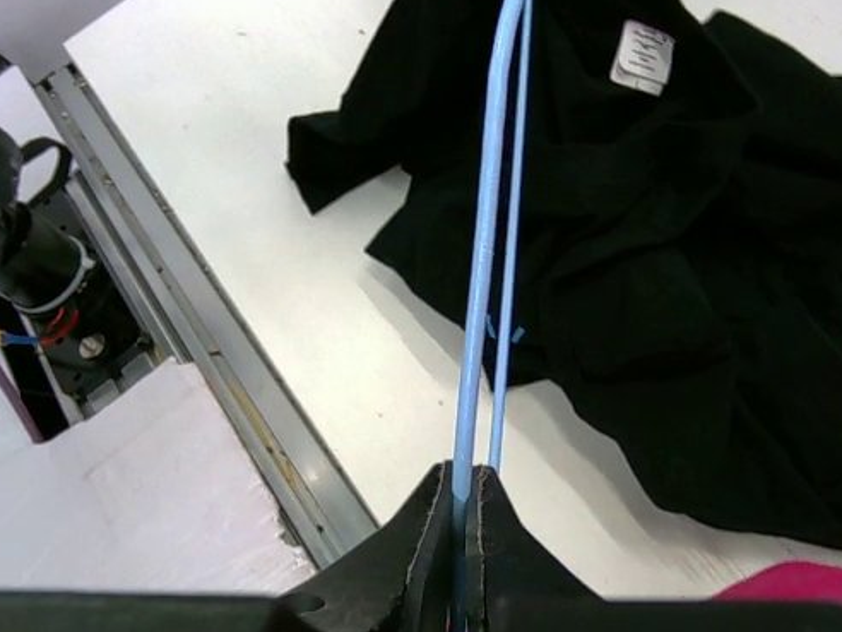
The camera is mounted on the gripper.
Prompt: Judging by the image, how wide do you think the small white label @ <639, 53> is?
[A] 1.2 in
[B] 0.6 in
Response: A

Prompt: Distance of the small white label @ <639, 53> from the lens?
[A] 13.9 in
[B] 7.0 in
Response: A

